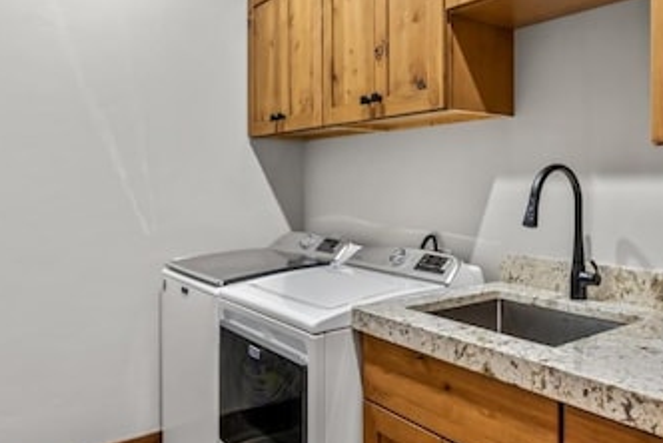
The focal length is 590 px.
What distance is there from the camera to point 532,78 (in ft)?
5.95

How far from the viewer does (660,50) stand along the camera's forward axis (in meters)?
1.11

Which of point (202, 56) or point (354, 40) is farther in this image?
point (202, 56)

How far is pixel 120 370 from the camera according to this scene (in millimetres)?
2751

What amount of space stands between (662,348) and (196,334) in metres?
1.68

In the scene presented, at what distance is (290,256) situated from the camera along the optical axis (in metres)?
2.70

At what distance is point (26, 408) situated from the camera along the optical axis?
2.59 meters

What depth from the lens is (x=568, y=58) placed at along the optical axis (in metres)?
1.69

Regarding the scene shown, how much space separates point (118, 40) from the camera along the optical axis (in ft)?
8.73

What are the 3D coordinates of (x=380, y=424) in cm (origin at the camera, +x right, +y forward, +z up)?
(14, 157, -53)

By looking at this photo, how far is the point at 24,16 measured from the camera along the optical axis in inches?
98.1

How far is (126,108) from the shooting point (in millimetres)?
2696

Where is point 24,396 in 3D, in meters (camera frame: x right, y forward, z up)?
(-1.15, 2.58, -0.67)

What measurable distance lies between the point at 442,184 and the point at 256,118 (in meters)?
1.07

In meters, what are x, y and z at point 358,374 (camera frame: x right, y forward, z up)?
(0.08, 1.64, -0.42)

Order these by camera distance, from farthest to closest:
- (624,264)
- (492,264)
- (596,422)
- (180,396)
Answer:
1. (180,396)
2. (492,264)
3. (624,264)
4. (596,422)

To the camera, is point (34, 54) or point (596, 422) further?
point (34, 54)

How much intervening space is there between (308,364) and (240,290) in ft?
1.81

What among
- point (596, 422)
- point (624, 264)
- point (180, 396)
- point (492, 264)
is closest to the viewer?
point (596, 422)

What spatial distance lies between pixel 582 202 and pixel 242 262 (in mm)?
1426

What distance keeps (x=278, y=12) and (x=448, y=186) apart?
3.68ft

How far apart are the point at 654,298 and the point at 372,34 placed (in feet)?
4.10
